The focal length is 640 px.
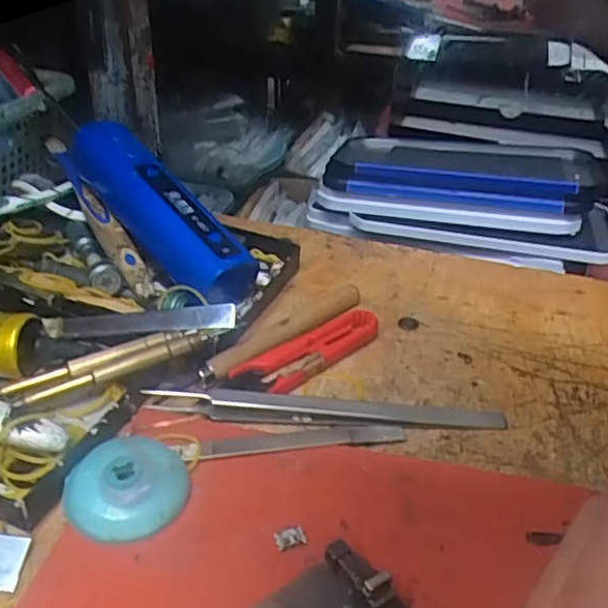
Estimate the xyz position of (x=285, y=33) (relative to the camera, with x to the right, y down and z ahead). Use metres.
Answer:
(-0.020, -0.303, 0.722)

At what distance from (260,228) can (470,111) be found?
0.253 meters

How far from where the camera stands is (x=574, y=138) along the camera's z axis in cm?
53.1

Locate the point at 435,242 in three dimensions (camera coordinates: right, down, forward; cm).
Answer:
(8.5, -4.0, 41.6)

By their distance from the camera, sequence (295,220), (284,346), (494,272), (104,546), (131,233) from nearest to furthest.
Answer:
(104,546) < (284,346) < (131,233) < (494,272) < (295,220)

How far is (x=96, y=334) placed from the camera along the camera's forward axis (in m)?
0.301

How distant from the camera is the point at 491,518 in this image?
24.1cm

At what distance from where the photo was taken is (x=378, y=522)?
23.8cm

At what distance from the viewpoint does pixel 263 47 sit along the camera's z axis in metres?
0.760

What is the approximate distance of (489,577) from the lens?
221 millimetres

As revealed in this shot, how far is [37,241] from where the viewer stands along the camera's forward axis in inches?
14.72

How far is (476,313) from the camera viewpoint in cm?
35.2

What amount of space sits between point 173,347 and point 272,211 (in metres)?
0.350

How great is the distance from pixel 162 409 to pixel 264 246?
0.133 meters

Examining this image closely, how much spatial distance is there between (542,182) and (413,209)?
0.080 metres

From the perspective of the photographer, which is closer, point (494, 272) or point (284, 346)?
point (284, 346)

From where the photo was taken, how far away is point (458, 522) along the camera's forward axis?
9.40 inches

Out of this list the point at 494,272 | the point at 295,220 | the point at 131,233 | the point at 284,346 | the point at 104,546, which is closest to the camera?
the point at 104,546

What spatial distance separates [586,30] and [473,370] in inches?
22.79

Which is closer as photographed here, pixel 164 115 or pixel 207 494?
pixel 207 494

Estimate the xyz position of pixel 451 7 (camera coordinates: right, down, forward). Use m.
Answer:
(0.192, -0.387, 0.839)

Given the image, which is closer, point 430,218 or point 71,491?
point 71,491

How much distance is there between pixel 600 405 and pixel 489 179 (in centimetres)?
15.8
